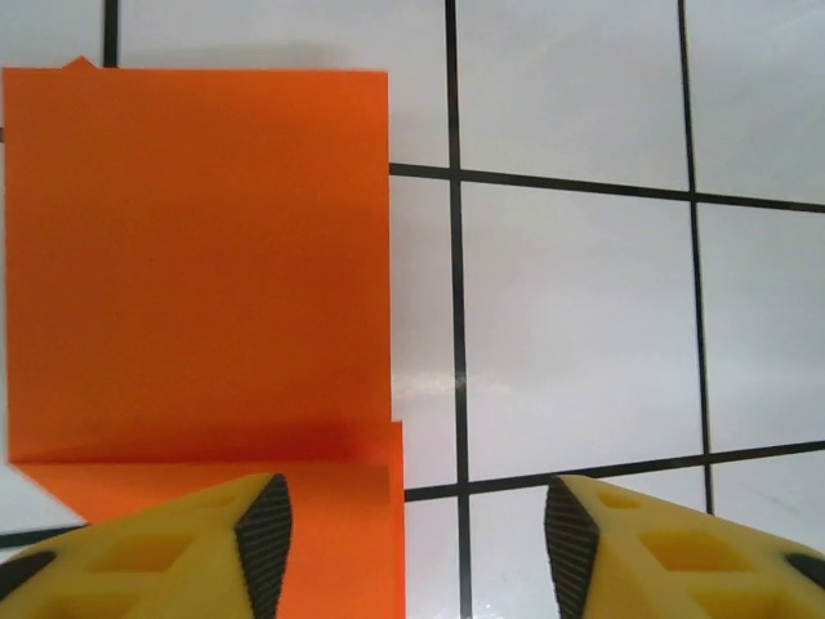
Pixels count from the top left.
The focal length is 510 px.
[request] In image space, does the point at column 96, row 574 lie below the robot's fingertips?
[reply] yes
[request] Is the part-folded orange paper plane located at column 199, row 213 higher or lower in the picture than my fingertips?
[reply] higher
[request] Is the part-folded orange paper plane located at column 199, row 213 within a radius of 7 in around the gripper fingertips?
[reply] yes
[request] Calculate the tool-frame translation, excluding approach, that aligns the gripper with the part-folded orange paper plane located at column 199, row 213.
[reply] 2.3 in left, 1.4 in up
